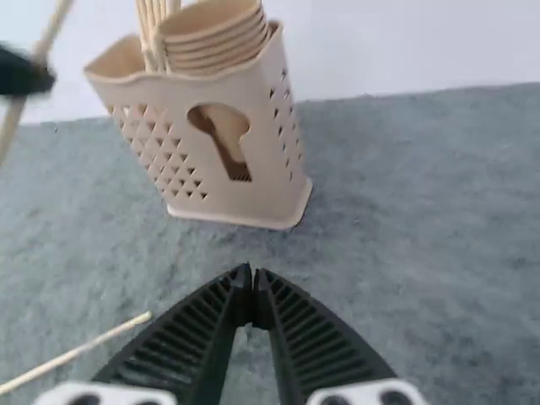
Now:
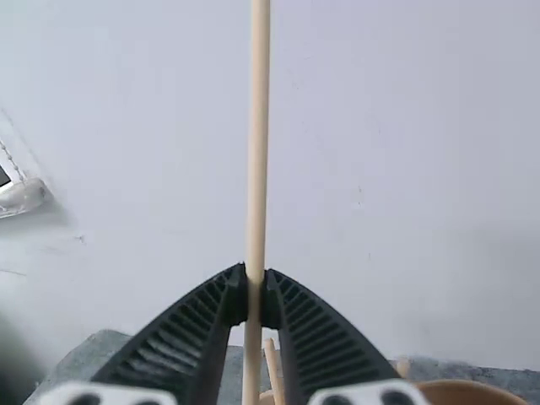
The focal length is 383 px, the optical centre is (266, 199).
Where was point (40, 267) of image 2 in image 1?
out of view
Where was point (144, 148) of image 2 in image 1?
out of view
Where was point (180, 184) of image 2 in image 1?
out of view
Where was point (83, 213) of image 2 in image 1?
out of view
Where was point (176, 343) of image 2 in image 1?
on the gripper
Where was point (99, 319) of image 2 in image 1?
out of view
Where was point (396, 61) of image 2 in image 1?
out of view
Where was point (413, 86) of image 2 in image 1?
out of view
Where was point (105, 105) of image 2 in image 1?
out of view
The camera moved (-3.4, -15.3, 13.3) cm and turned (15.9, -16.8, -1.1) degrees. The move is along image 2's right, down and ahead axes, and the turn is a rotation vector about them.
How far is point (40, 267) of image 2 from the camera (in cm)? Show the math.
In image 1: out of view, so can't triangulate
Depth ~ 57.6 cm
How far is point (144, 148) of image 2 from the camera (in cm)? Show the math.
In image 1: out of view, so can't triangulate
Depth ~ 38.2 cm
